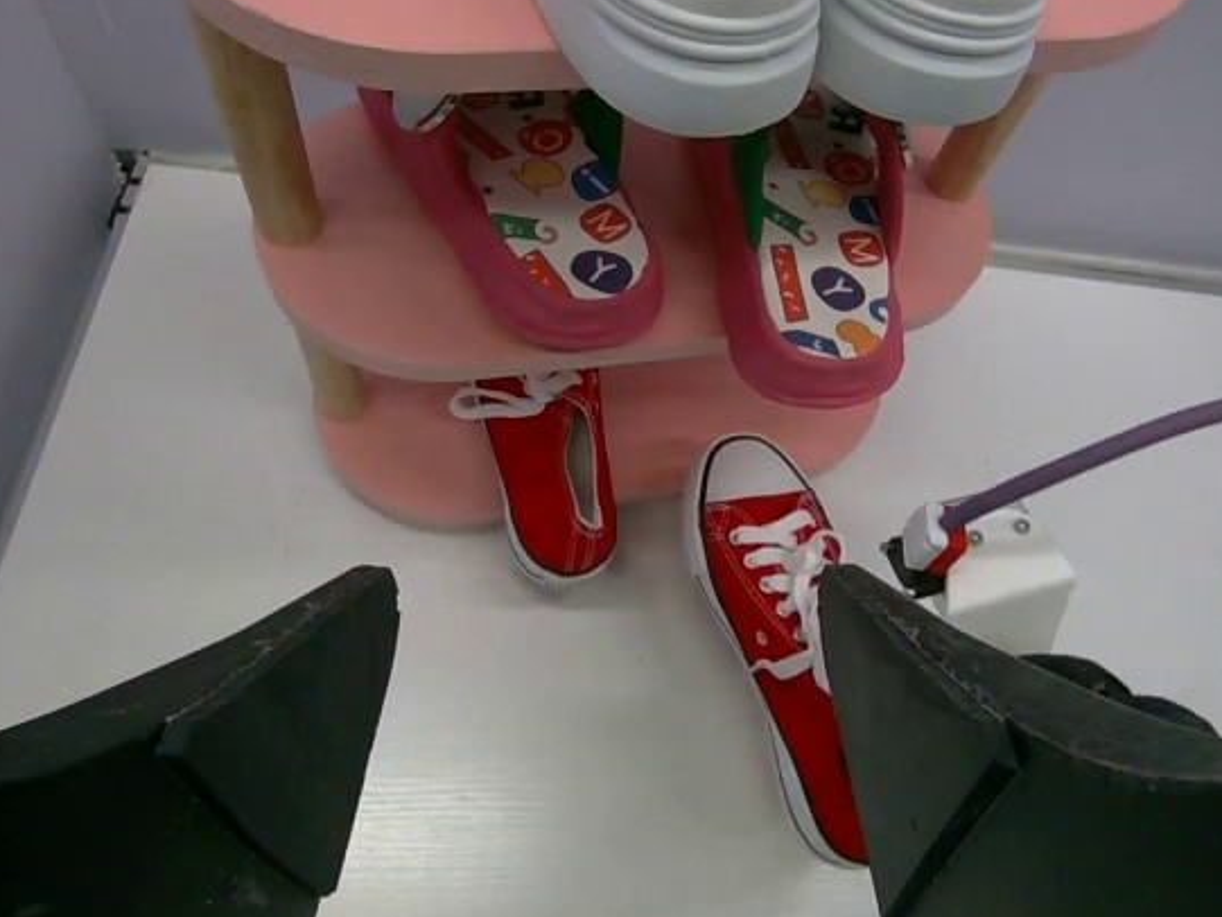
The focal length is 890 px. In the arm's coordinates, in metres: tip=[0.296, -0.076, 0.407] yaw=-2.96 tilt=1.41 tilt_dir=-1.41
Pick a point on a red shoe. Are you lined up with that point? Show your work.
Red shoe: pixel (762, 543)
Spot straight below the gripper: (522, 862)
Offset right in the picture ~ 0.117 m
Offset up in the picture ~ 0.152 m
Picture right, in the arm's axes = (cos(yaw), sin(yaw)) = (cos(-2.96), sin(-2.96)) = (-0.984, -0.181)
Picture up, in the arm's axes = (-sin(yaw), cos(yaw)) = (0.181, -0.984)
Move = offset right * picture right + offset up * picture up = 0.117 * (-0.984, -0.181) + 0.152 * (0.181, -0.984) = (-0.088, -0.171) m
Goal = tip + move = (0.296, -0.076) + (-0.088, -0.171) = (0.208, -0.247) m
Length of the move = sqrt((-0.088)**2 + (-0.171)**2) = 0.192 m
Lined up (within 0.02 m)? 0.192 >= 0.02, so no
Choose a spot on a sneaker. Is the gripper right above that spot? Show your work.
Sneaker: pixel (687, 23)
Spot straight below the gripper: (522, 862)
Offset right in the picture ~ 0.019 m
Offset up in the picture ~ 0.156 m
Picture right, in the arm's axes = (cos(yaw), sin(yaw)) = (cos(-2.96), sin(-2.96)) = (-0.984, -0.181)
Picture up, in the arm's axes = (-sin(yaw), cos(yaw)) = (0.181, -0.984)
Move = offset right * picture right + offset up * picture up = 0.019 * (-0.984, -0.181) + 0.156 * (0.181, -0.984) = (0.010, -0.157) m
Goal = tip + move = (0.296, -0.076) + (0.010, -0.157) = (0.306, -0.233) m
Length of the move = sqrt(0.010**2 + (-0.157)**2) = 0.157 m
Lined up (within 0.02 m)? 0.157 >= 0.02, so no
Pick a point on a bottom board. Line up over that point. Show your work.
Bottom board: pixel (412, 459)
Spot straight below the gripper: (522, 862)
Offset right in the picture ~ -0.085 m
Offset up in the picture ~ 0.229 m
Picture right, in the arm's axes = (cos(yaw), sin(yaw)) = (cos(-2.96), sin(-2.96)) = (-0.984, -0.181)
Picture up, in the arm's axes = (-sin(yaw), cos(yaw)) = (0.181, -0.984)
Move = offset right * picture right + offset up * picture up = -0.085 * (-0.984, -0.181) + 0.229 * (0.181, -0.984) = (0.125, -0.210) m
Goal = tip + move = (0.296, -0.076) + (0.125, -0.210) = (0.421, -0.286) m
Length of the move = sqrt(0.125**2 + (-0.210)**2) = 0.244 m
Already lined up (within 0.02 m)? 0.244 >= 0.02, so no
